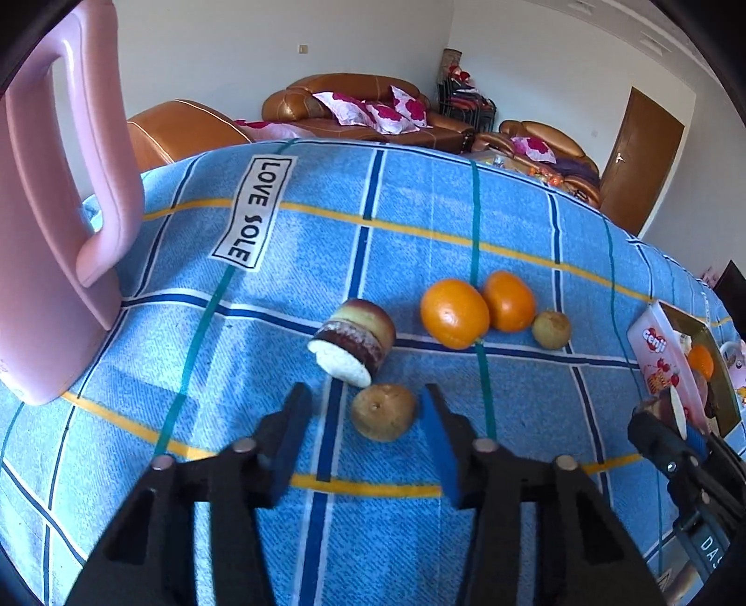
**Grasp planning: width of the small greenish-brown fruit located at (382,413)?
A) 1.5 centimeters B) 0.8 centimeters C) 2.6 centimeters D) 0.5 centimeters**
C

**How far into the scene is the small greenish-brown fruit located at (382,413), counting from the camera?
A) 10.7 centimeters B) 4.9 centimeters**
A

